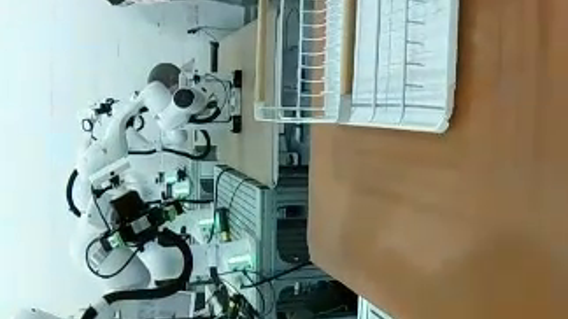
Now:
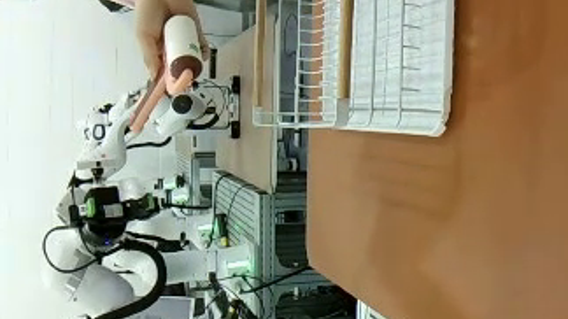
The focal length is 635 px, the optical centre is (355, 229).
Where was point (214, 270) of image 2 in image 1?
[215, 265]
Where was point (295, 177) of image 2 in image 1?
[296, 172]
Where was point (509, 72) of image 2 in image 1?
[513, 69]
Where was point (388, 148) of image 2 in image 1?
[390, 143]
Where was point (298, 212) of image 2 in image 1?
[300, 207]
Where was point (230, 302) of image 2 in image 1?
[231, 297]
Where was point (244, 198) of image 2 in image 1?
[245, 193]
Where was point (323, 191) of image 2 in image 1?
[324, 188]
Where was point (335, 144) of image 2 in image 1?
[337, 140]
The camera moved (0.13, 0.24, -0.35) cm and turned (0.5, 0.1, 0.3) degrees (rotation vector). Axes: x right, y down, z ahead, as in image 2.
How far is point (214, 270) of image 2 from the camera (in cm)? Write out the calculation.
Match in image 1: (215, 265)
Lens distortion: small
Corrected for the turn = (215, 265) rotated by (-0.5, -0.1, -0.3) degrees = (214, 271)
Parallax in y = 271 - 270 = 1 px, too small to triangulate
Depth by eye ≈ 255.2 cm
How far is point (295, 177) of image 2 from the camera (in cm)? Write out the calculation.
Match in image 1: (296, 172)
Lens distortion: small
Corrected for the turn = (296, 172) rotated by (-0.5, -0.1, -0.3) degrees = (295, 178)
Parallax in y = 178 - 177 = 1 px, too small to triangulate
Depth by eye ≈ 238.1 cm
